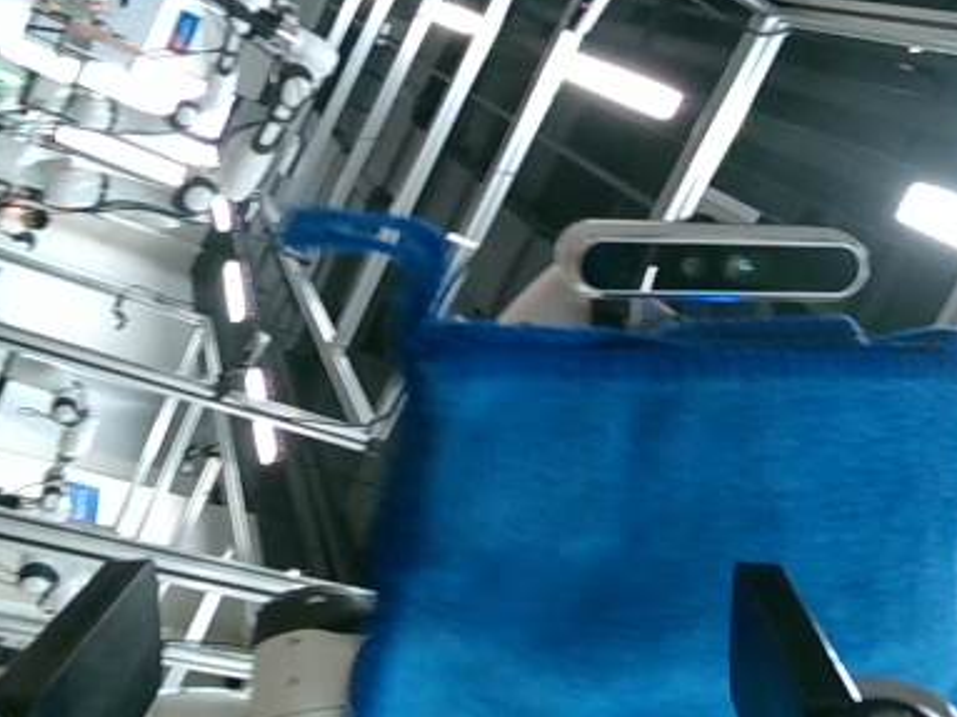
| the cloth located at column 585, row 478 distance along gripper axis | 5.1 cm |
| planar gripper move to the cloth located at column 585, row 478 | right 2.8 cm, up 0.8 cm |
